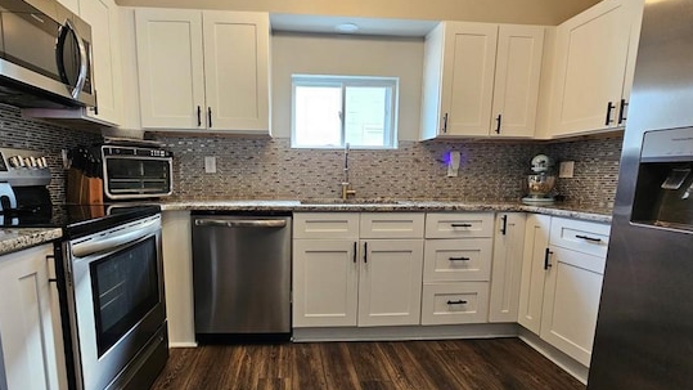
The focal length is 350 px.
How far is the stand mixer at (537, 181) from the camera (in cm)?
258.2
